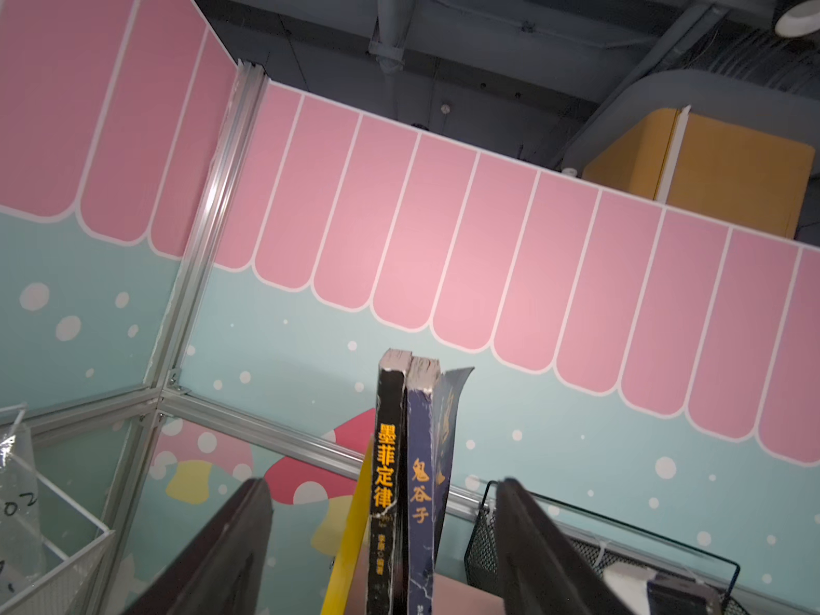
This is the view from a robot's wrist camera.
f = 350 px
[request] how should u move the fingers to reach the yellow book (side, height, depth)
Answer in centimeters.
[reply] left: 2.2, down: 13.1, forward: 4.3
